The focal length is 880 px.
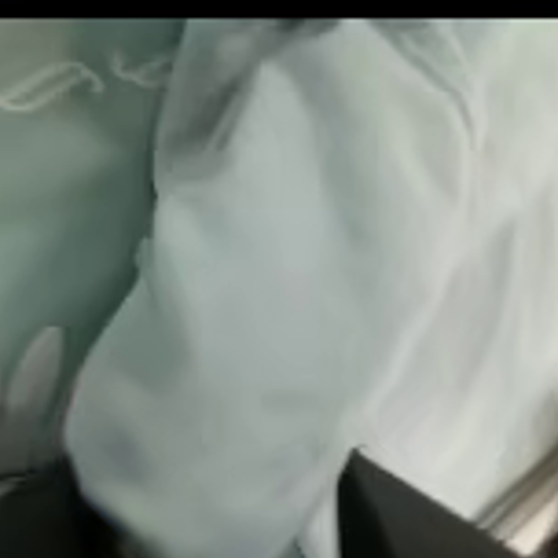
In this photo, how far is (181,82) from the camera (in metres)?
0.220

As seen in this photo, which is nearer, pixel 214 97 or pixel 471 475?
pixel 214 97

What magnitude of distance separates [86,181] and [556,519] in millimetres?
515

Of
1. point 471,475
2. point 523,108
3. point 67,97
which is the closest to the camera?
point 67,97

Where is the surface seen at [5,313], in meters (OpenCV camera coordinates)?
(-0.063, 0.008, 0.199)

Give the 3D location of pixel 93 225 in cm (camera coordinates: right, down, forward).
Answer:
(-4.5, -1.3, 21.2)

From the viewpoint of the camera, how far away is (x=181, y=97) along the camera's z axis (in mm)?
221

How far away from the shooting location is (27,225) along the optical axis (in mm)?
197

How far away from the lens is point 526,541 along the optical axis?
58.3 centimetres

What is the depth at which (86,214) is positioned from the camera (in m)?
0.210

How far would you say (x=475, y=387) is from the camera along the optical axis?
420 mm

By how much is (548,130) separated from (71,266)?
236mm

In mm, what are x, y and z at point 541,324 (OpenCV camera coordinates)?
(133, 24, 455)

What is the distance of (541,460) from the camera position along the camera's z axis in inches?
21.34

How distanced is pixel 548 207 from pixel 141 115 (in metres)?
0.246

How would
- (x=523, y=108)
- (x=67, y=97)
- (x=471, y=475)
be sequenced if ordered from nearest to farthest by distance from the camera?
(x=67, y=97) < (x=523, y=108) < (x=471, y=475)

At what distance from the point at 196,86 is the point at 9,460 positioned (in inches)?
4.11

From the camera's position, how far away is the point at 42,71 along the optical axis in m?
0.189

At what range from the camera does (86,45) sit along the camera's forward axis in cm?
19.6

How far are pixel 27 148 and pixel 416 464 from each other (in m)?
0.262

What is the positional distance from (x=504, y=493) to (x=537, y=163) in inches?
8.67

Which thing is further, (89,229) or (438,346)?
(438,346)

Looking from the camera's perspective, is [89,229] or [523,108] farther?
[523,108]
